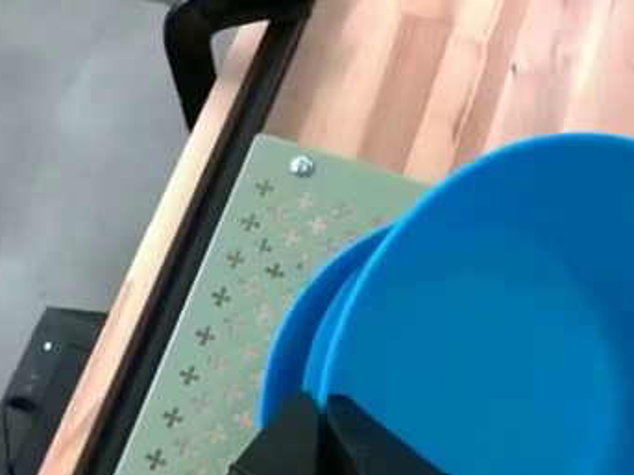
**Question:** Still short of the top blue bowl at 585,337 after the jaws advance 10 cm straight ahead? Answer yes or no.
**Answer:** no

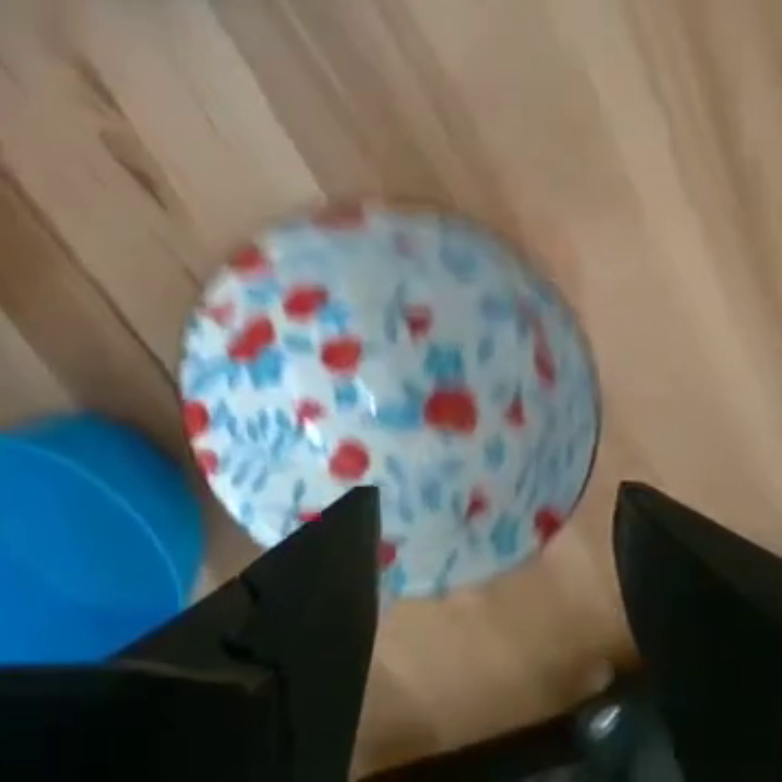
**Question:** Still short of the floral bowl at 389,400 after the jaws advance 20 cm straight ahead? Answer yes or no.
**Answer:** no

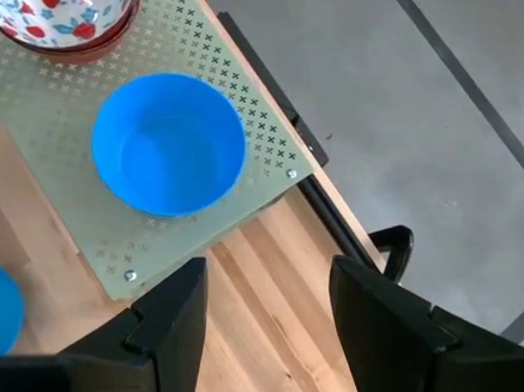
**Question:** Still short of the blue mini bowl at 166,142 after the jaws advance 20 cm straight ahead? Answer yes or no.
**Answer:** yes

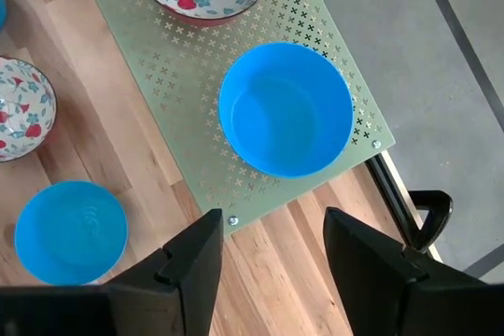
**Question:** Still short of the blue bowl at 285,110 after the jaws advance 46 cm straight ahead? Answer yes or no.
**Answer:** no

